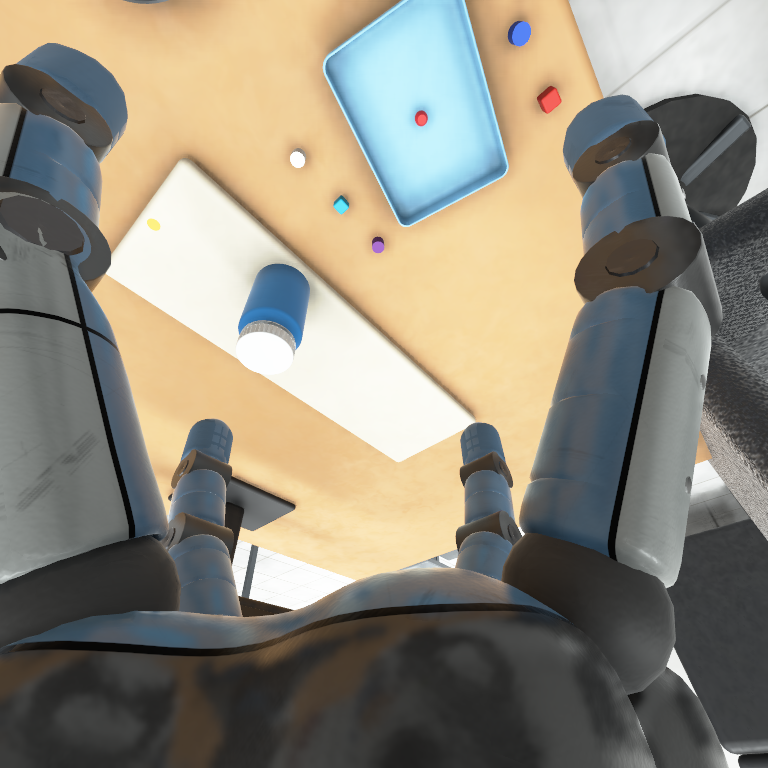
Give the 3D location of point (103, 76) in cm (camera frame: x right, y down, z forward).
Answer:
(-5.9, -6.5, 8.2)

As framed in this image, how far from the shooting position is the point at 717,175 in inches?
43.34

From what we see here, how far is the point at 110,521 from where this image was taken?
0.138 feet

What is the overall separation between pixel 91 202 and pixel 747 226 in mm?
947

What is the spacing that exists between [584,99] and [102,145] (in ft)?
1.446

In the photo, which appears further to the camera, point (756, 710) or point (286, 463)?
point (756, 710)

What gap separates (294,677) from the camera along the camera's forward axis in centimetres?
2.8

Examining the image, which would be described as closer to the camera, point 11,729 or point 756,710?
point 11,729

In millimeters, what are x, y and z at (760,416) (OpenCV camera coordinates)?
(506, 44, 523)

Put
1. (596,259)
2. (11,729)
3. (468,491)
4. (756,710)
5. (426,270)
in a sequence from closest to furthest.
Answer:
(11,729) → (596,259) → (468,491) → (426,270) → (756,710)

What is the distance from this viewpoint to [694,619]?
2192 millimetres

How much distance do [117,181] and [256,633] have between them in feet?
1.648

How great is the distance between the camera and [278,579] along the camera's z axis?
328.1 cm

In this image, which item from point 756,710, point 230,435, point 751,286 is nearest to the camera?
point 230,435

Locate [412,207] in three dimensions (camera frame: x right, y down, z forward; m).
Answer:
(0.031, -0.194, 0.428)

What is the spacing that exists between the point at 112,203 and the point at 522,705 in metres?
0.534

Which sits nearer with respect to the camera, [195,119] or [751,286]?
[195,119]

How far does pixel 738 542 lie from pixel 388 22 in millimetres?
3048

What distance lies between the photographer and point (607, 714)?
28 millimetres

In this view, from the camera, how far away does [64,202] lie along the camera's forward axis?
0.195ft

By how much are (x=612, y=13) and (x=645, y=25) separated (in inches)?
3.50

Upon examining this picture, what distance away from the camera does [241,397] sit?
0.630 m

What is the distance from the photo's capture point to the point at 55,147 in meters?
0.063
